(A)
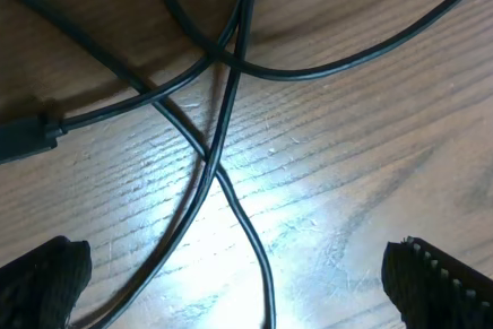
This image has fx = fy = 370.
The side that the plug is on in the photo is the left.
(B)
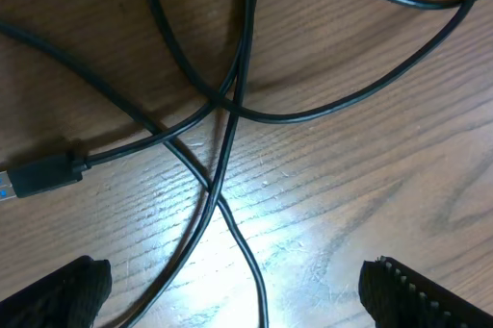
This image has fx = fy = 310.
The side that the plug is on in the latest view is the left.
